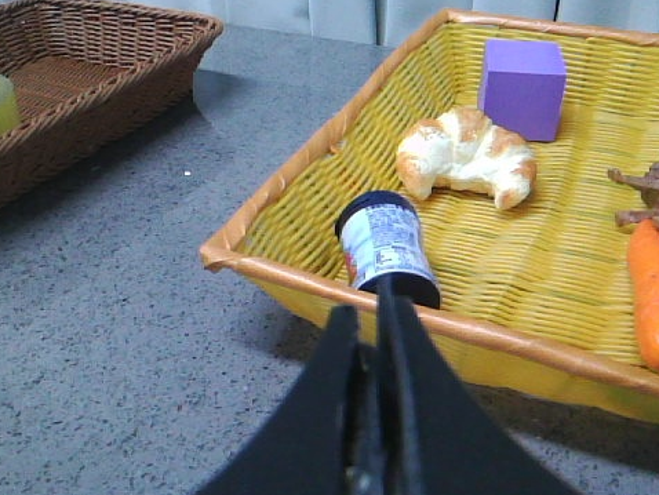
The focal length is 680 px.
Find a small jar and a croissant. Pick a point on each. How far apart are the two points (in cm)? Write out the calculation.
Small jar: at (389, 247), depth ≈ 35.0 cm
Croissant: at (465, 159), depth ≈ 47.1 cm
Gap in the image plane ≈ 7.5 cm
Depth gap = 47.1 - 35.0 = 12.1 cm
Total distance = √(gap in the image plane² + depth gap²) = √(7.5² + 12.1²) = 14.2 cm
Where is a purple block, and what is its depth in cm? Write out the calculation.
Position in the image: (524, 88)
Opposite edges: (481, 84), (564, 94)
Apparent size = √((564 - 481)² + (94 - 84)²) = 84 px
Physical size ≈ 6.2 cm
Distance = focal length × physical size / apparent size = 680 × 6.2 / 84 = 50.2 cm
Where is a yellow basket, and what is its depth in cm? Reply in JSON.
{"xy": [572, 254], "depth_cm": 42.7}
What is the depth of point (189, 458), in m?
0.30
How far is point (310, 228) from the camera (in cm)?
40.2
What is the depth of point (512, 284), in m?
0.40
